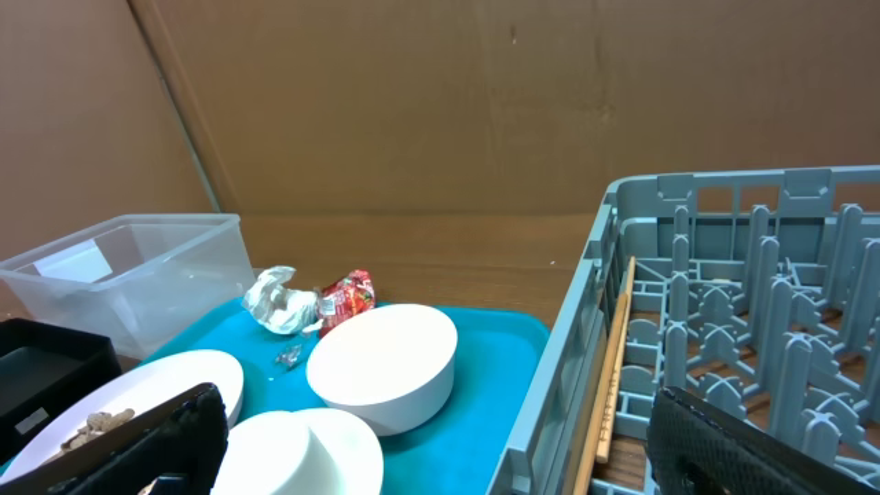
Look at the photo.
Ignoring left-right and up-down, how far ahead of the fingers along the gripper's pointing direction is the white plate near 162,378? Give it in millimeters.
269
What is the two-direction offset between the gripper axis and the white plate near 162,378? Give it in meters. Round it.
left: 0.27, down: 0.23
